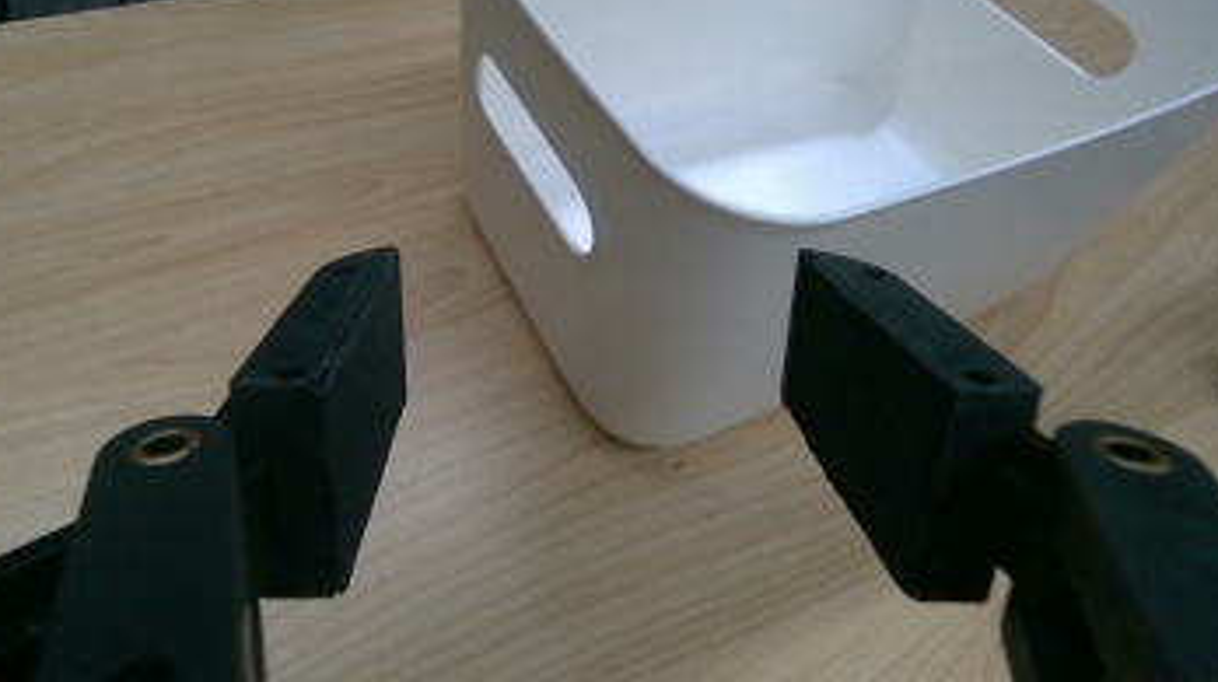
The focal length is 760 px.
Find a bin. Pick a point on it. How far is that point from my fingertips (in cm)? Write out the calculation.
Where the fingertips would meet: pixel (594, 306), depth ≈ 11.2 cm
Bin: pixel (694, 316), depth ≈ 20.9 cm
Ahead = object depth - fingertip depth = 20.9 - 11.2 = 9.7 cm
Right of the fingertips ≈ 3.7 cm
Down from the fingertips ≈ 0.9 cm
Distance = √(ahead² + right² + down²) = √(9.7² + 3.7² + 0.9²) = 10.4 cm
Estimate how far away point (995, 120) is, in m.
0.359
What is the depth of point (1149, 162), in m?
0.243
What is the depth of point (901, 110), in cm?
40.4
